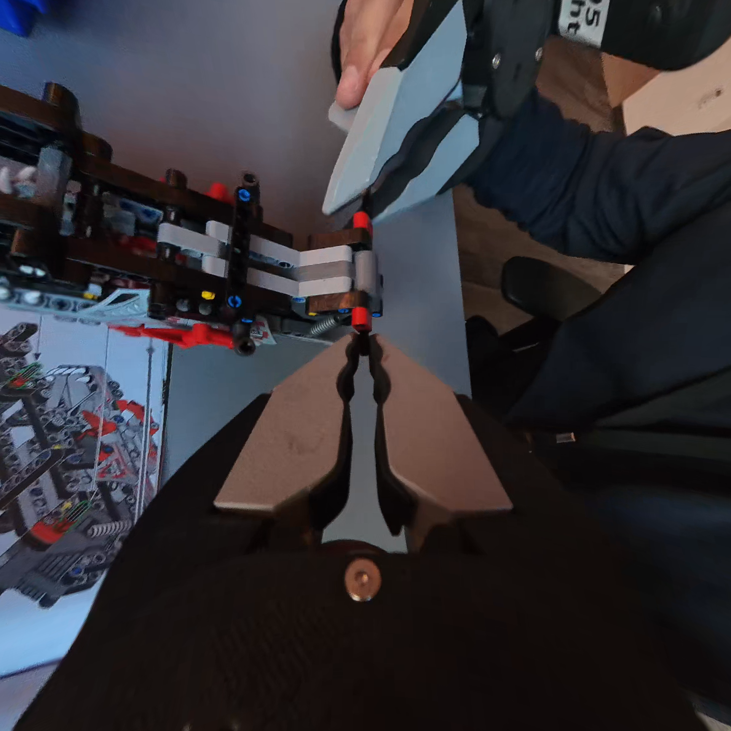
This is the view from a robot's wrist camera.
Does the surface at (x=382, y=471) fall at a range of less than 10cm from the camera? True or false?

true

Need depth of the surface at (x=710, y=292) from the camera. Measure in cm.

25.2cm

I'd like the distance from the camera to the surface at (x=276, y=376). Measure in cm.

20.4cm

What's the camera's distance to the surface at (x=633, y=299)? Measure in cm.

30.0cm

